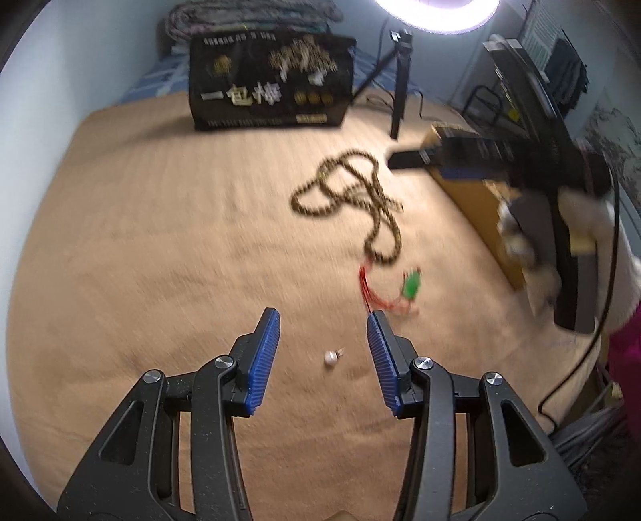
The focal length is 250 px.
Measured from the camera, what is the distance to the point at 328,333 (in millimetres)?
185

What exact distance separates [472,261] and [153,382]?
30.9cm

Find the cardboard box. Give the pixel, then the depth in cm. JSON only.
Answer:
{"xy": [492, 225], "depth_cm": 25.6}

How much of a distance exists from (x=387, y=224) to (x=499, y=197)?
14.7 cm

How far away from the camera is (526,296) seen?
0.245m

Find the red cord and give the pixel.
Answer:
[366,289]

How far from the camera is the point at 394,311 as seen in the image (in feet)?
0.669

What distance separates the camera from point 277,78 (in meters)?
0.281

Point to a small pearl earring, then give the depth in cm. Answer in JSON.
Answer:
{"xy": [331, 357], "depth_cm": 17.2}

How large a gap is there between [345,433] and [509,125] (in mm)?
3081

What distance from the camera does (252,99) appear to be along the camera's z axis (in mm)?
291

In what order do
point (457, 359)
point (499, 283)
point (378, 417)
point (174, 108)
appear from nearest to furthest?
point (378, 417)
point (457, 359)
point (499, 283)
point (174, 108)

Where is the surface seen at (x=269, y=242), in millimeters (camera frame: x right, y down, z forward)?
(-46, -9, 220)

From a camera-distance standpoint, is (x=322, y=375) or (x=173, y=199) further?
(x=173, y=199)

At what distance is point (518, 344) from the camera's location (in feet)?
0.669

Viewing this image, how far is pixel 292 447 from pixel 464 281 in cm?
23.0

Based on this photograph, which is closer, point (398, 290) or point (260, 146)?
point (398, 290)

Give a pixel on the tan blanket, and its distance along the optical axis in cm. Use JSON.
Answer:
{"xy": [160, 241], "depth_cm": 19.7}

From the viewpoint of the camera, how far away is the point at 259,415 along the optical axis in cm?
14.1

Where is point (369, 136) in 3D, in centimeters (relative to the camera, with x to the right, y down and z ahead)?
(7.9, -18.9, 36.8)

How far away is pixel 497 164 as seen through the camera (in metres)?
0.108
